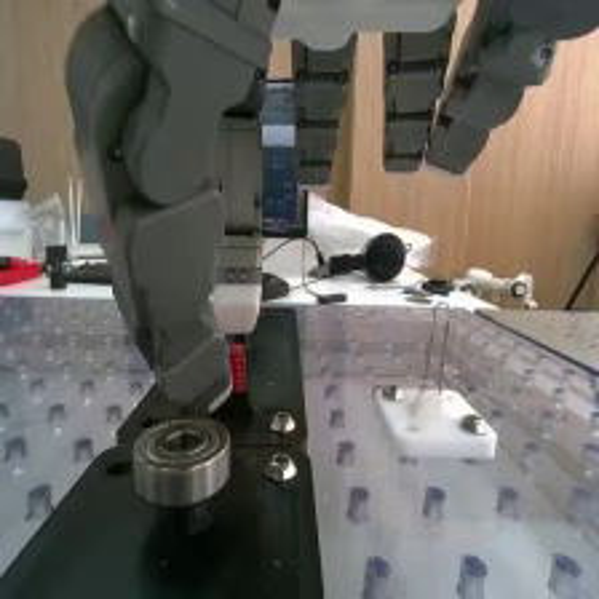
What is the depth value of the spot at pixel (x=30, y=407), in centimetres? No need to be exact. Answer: 16
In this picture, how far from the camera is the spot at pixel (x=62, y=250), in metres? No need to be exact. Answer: 0.99
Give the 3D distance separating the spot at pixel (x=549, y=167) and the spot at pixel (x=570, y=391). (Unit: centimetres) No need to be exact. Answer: 303
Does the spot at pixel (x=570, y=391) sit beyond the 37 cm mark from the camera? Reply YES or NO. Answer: NO
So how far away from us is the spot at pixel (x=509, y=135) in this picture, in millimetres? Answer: 2569
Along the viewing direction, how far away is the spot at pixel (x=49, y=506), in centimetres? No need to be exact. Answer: 11
